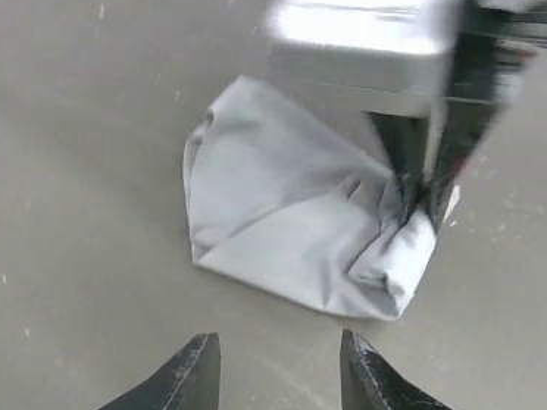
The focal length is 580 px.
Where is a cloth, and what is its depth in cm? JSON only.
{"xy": [293, 210], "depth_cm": 29.7}
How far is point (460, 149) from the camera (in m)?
0.227
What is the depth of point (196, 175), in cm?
29.6
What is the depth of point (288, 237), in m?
0.289
